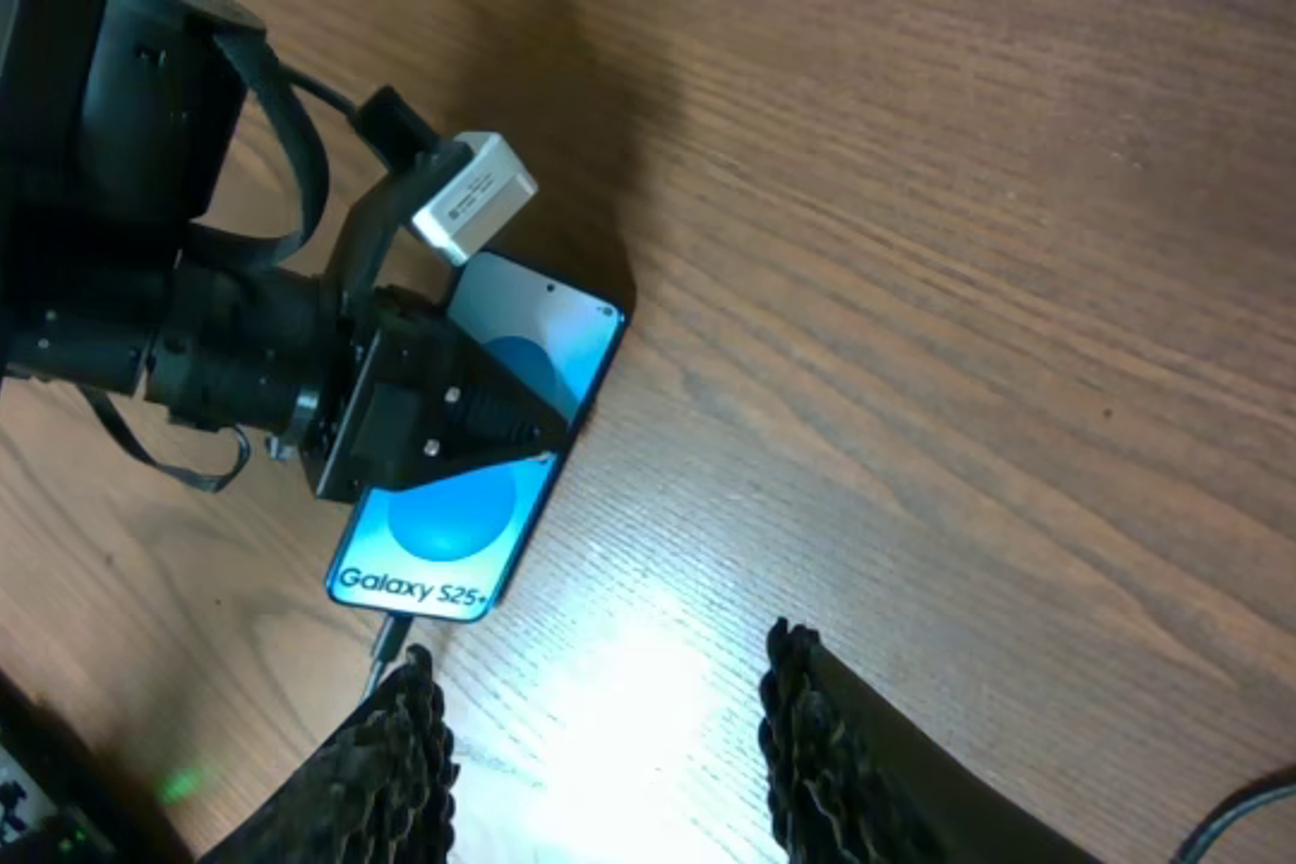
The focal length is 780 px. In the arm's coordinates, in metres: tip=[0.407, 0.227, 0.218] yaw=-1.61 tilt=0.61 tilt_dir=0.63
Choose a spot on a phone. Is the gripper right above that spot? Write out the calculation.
Phone: at (428, 555)
Going straight down, the gripper lands at: (813, 541)
Offset right in the image: about -0.150 m
Offset up in the image: about -0.010 m
Image right, in the arm's axes = (cos(yaw), sin(yaw)) = (cos(-1.61), sin(-1.61)) = (-0.039, -0.999)
Image up, in the arm's axes = (-sin(yaw), cos(yaw)) = (0.999, -0.039)
Move = offset right * image right + offset up * image up = -0.150 * (-0.039, -0.999) + (-0.010) * (0.999, -0.039) = (-0.004, 0.150) m
Target = tip + move = (0.407, 0.227) + (-0.004, 0.150) = (0.403, 0.377) m
Distance to move = sqrt((-0.004)^2 + 0.150^2) = 0.150 m
Lined up (within 0.02 m)? 0.150 >= 0.02, so no
